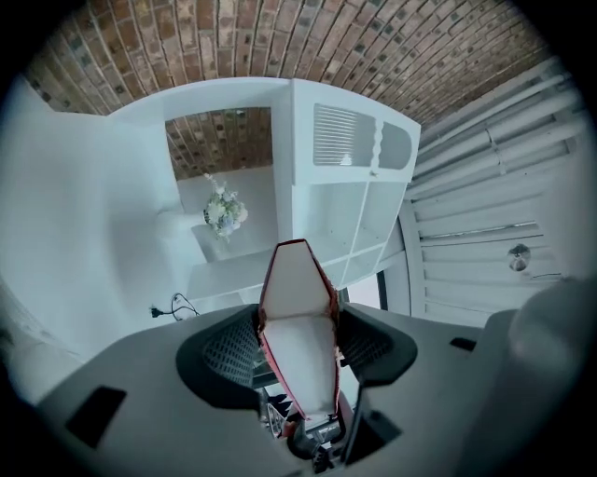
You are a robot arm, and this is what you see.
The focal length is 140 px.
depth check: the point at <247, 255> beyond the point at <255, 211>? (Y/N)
N
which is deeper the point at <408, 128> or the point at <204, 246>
the point at <204, 246>
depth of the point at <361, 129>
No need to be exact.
15 in
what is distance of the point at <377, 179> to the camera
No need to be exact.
20 in
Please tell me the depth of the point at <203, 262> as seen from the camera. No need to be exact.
27 in
